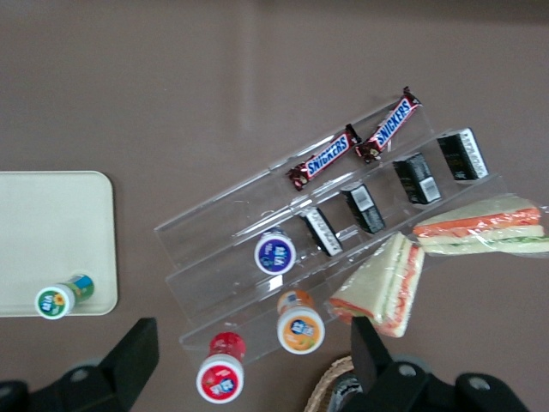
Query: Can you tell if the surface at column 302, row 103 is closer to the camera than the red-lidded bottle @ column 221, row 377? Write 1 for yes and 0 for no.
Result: 0
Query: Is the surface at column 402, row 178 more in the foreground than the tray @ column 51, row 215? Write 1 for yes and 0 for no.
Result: 1
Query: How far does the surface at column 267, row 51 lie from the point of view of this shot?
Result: 23.2 inches.
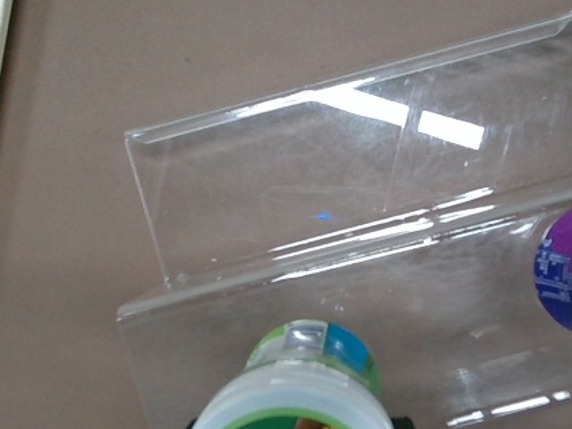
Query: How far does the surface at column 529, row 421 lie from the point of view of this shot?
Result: 10.5 inches.
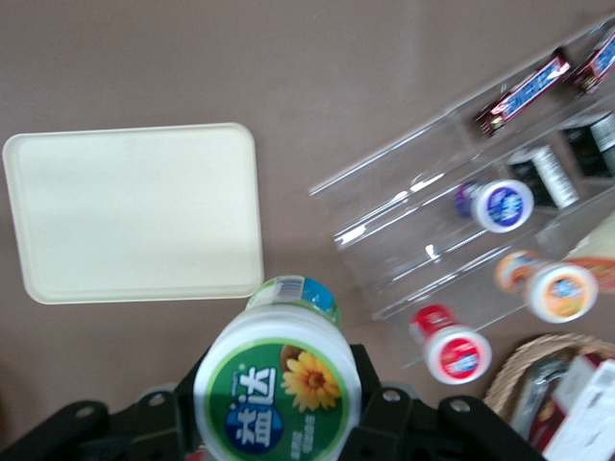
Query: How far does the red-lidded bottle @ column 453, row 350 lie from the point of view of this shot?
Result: 13.9 inches.
